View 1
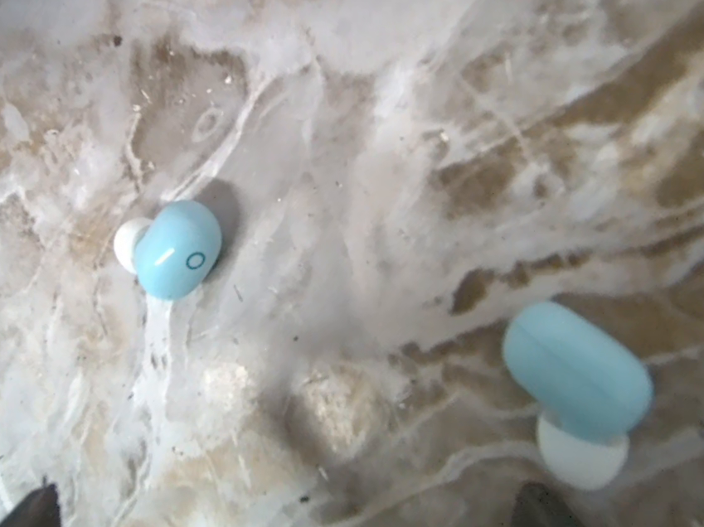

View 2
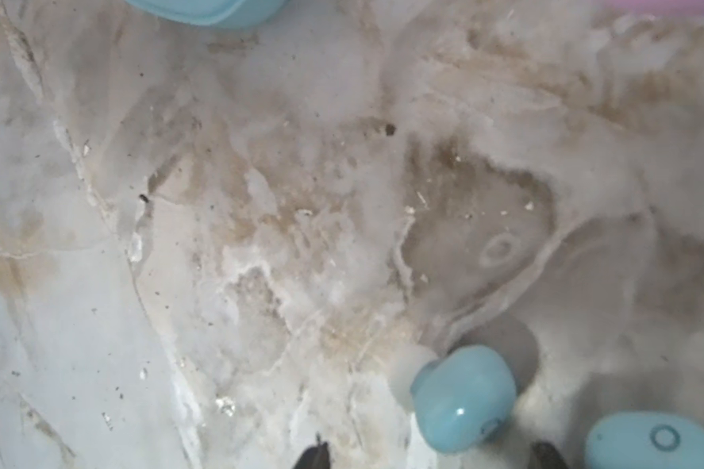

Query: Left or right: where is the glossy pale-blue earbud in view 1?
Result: left
